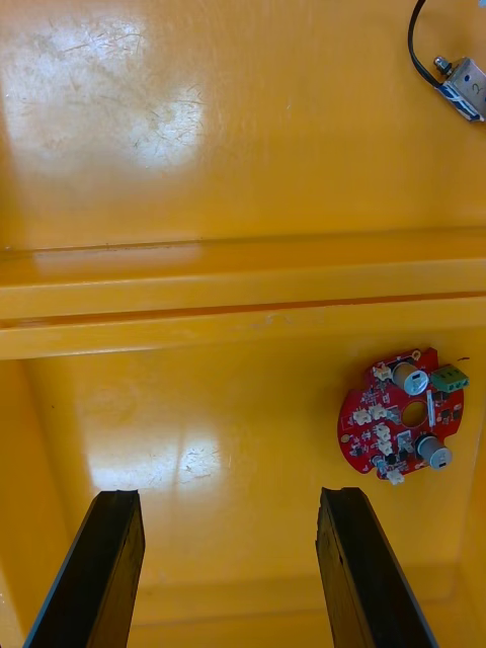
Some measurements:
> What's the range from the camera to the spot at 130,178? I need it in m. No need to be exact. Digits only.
0.21
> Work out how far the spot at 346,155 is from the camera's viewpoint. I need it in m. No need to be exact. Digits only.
0.21
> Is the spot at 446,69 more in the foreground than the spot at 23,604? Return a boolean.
True
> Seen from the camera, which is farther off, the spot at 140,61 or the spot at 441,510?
spot at 441,510
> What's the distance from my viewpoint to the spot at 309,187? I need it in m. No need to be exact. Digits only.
0.22
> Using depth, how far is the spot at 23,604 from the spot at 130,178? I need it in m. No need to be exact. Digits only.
0.27
